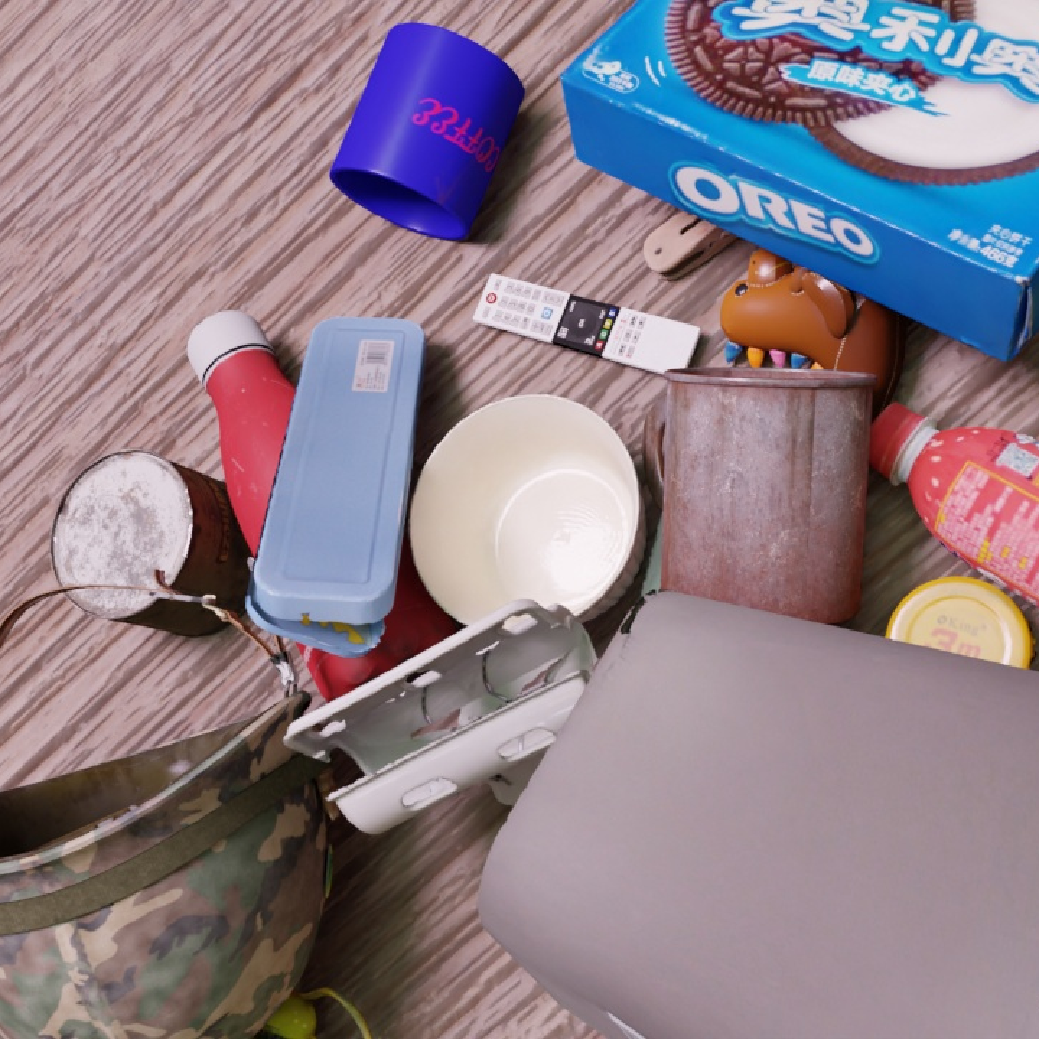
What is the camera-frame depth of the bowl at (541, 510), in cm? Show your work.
Opposite edges: (409, 510), (643, 510)
Actual size across the line of sight ≈ 11.3 cm
Size in the image = 643 - 409 = 234 px
Focal length ≈ 1320 px
Distance = focal length * actual size / size in the image = 1320 * 11.3 / 234 = 63.7 cm
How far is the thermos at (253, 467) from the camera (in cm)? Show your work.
Opposite edges: (196, 324), (391, 670)
Actual size across the line of sight ≈ 20.6 cm
Size in the image = sqrt((391 - 196)^2 + (670 - 324)^2) = 397 px
Distance = focal length * actual size / size in the image = 1320 * 20.6 / 397 = 68.5 cm
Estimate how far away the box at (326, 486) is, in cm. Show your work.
Opposite edges: (378, 317), (311, 647)
Actual size across the line of sight ≈ 16.3 cm
Size in the image = sqrt((378 - 311)^2 + (647 - 317)^2) = 337 px
Distance = focal length * actual size / size in the image = 1320 * 16.3 / 337 = 63.8 cm
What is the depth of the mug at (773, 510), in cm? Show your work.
Opposite edges: (759, 367), (759, 609)
Actual size across the line of sight ≈ 10.7 cm
Size in the image = 609 - 367 = 242 px
Distance = focal length * actual size / size in the image = 1320 * 10.7 / 242 = 58.4 cm
